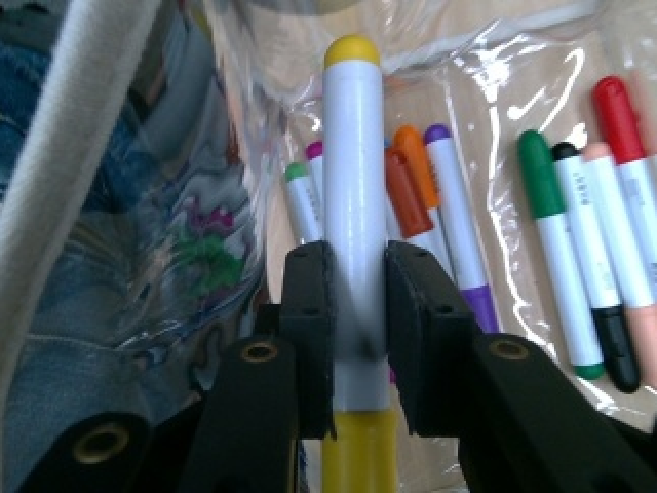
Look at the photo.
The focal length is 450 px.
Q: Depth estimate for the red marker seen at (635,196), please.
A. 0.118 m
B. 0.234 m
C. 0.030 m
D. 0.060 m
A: B
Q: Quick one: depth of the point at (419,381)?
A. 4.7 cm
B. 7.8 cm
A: B
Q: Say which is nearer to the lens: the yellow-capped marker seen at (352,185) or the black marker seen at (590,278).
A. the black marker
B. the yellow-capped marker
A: B
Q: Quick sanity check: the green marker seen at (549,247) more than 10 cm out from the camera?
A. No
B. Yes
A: B
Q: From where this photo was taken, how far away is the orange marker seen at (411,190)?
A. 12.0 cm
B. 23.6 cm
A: B
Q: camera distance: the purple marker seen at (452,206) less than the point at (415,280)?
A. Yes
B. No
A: B
